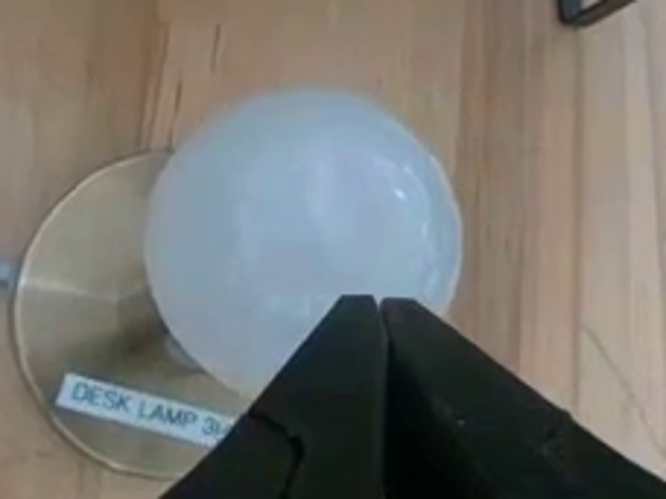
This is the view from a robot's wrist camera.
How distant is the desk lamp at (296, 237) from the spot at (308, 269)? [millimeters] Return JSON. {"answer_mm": 6}
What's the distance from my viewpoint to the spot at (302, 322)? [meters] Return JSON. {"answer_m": 0.164}
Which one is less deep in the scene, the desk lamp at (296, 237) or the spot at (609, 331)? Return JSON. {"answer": "desk lamp at (296, 237)"}
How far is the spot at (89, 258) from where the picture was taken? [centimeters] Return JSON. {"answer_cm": 27.6}
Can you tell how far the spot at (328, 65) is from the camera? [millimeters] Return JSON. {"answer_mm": 326}
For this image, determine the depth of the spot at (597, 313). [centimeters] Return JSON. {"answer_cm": 34.9}
